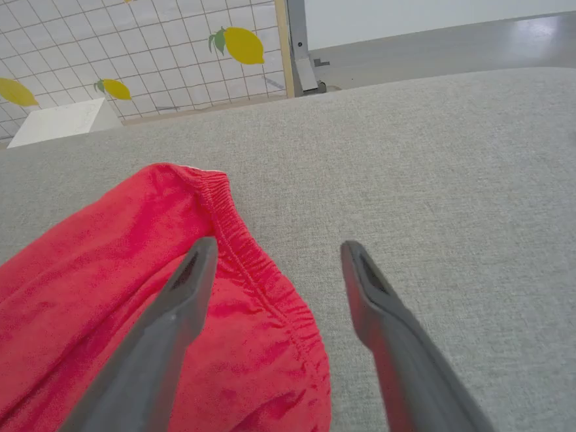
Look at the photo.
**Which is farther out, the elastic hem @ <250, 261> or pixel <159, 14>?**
pixel <159, 14>

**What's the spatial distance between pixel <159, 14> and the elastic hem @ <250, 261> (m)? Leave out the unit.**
0.701

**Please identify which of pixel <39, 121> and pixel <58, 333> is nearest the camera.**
pixel <58, 333>

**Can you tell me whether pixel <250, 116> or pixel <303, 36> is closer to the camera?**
pixel <250, 116>

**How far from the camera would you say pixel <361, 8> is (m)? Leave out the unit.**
0.846

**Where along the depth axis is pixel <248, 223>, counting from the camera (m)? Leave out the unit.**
0.216

